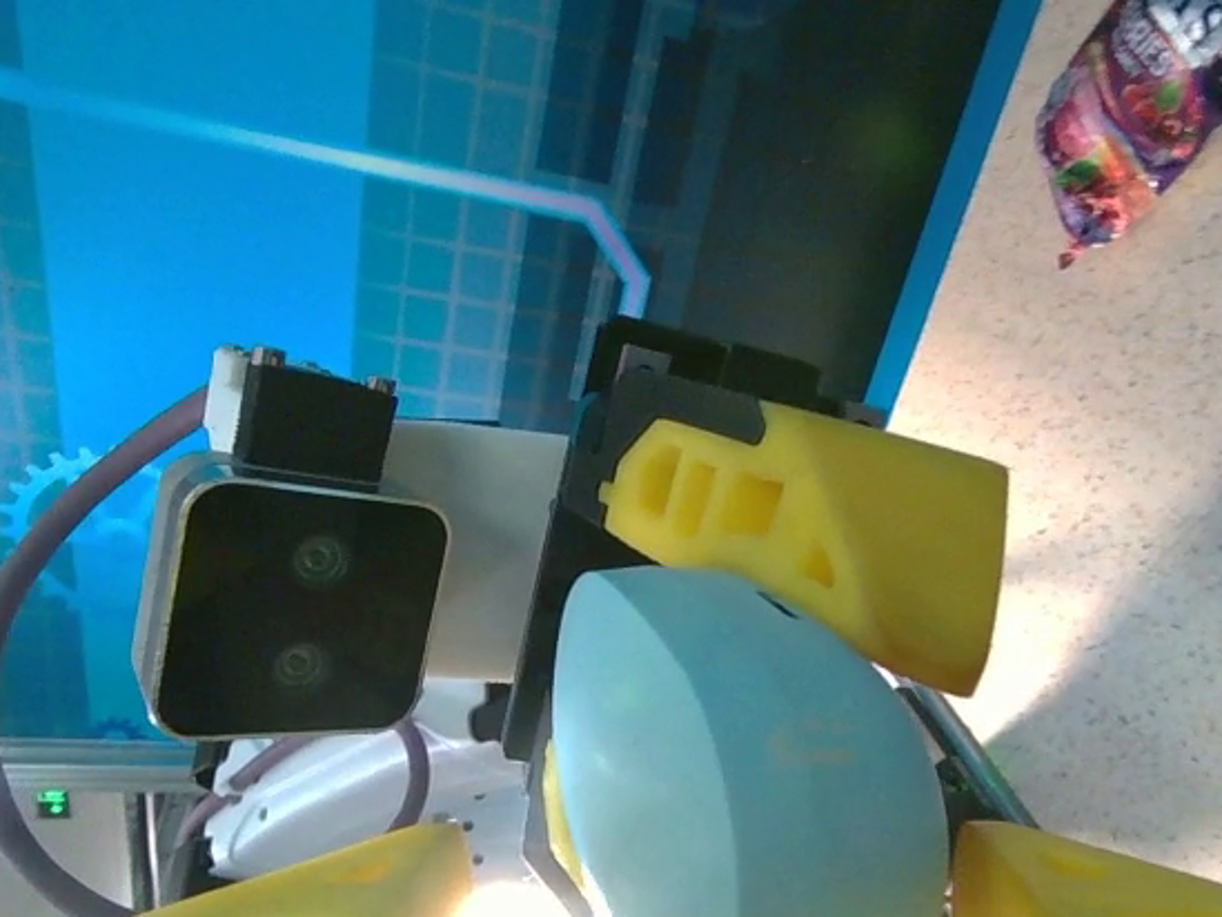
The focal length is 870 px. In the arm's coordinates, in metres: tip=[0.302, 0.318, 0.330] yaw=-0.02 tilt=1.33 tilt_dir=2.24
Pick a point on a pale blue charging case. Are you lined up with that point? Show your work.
Pale blue charging case: pixel (755, 811)
Going straight down, the gripper lands at: (710, 866)
Gap right in the image ≈ 0.023 m
Gap up in the image ≈ 0.004 m
Image right, in the arm's axes = (cos(yaw), sin(yaw)) = (cos(-0.02), sin(-0.02)) = (1.000, -0.020)
Image up, in the arm's axes = (-sin(yaw), cos(yaw)) = (0.020, 1.000)
Move = gap right * image right + gap up * image up = 0.023 * (1.000, -0.020) + 0.004 * (0.020, 1.000) = (0.023, 0.004) m
Target = tip + move = (0.302, 0.318) + (0.023, 0.004) = (0.325, 0.322) m
Length of the move = sqrt(0.023^2 + 0.004^2) = 0.023 m
Lined up (within 0.02 m)? 0.023 >= 0.02, so no
